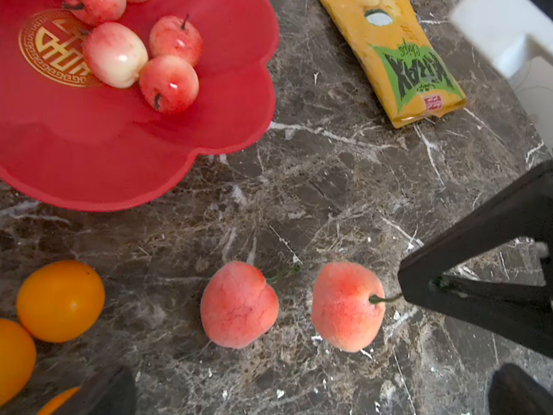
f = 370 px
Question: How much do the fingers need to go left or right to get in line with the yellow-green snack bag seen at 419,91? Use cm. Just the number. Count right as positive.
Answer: 12.3

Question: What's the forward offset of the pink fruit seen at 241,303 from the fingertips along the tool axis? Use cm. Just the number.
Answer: 8.0

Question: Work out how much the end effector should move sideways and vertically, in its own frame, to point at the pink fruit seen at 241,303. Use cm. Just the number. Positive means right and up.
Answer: -3.6, -5.3

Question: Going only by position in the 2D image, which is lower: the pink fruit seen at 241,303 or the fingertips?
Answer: the fingertips

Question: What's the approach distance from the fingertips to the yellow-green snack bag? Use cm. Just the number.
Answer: 34.6

